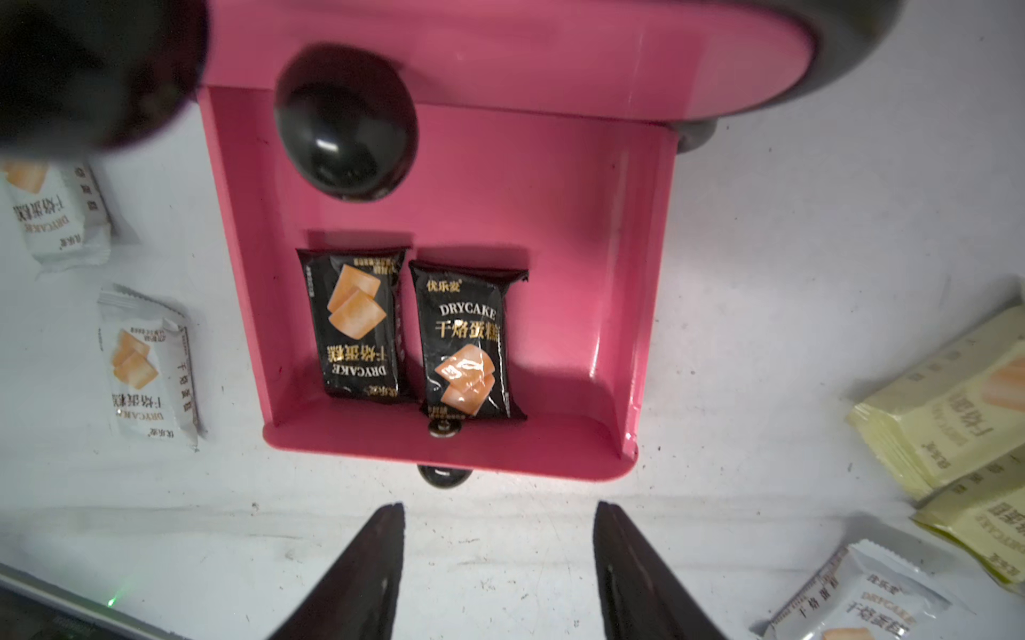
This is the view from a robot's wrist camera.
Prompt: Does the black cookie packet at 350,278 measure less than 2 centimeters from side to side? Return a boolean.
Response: False

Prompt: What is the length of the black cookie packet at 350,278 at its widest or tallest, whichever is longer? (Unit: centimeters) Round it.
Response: Roughly 7 centimeters.

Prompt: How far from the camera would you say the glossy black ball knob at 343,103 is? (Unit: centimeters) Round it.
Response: Roughly 8 centimeters.

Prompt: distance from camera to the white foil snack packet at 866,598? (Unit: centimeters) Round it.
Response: Roughly 19 centimeters.

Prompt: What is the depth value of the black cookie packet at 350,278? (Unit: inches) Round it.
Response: Roughly 7 inches.

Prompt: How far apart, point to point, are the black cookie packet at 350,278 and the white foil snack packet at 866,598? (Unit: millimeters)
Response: Roughly 313 millimeters.

